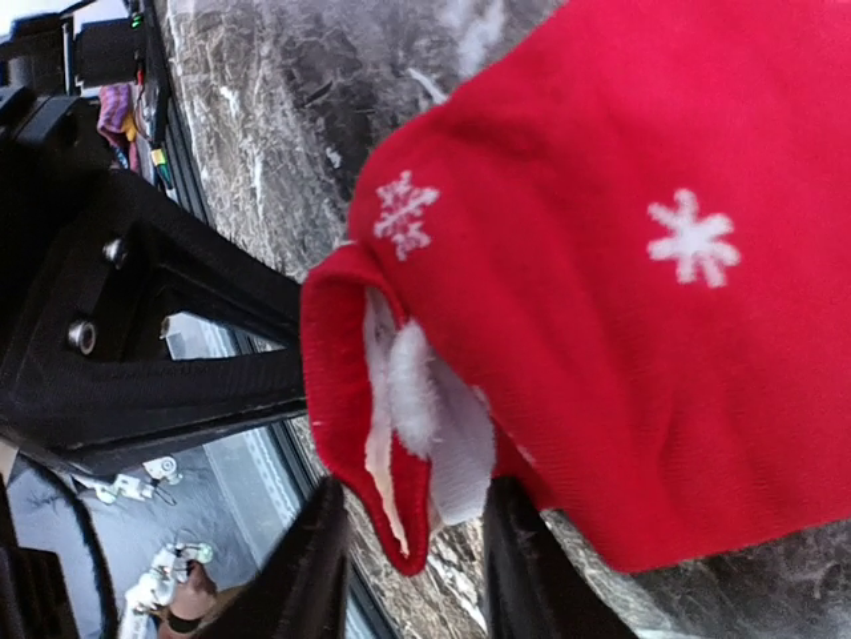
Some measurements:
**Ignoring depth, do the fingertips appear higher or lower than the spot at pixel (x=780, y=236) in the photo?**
The fingertips are lower in the photo.

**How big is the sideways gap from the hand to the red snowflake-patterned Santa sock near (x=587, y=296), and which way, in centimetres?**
I'd say 2 cm to the right.

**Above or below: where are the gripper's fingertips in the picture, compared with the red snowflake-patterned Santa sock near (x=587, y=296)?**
The gripper's fingertips appear below the red snowflake-patterned Santa sock near (x=587, y=296) in the picture.

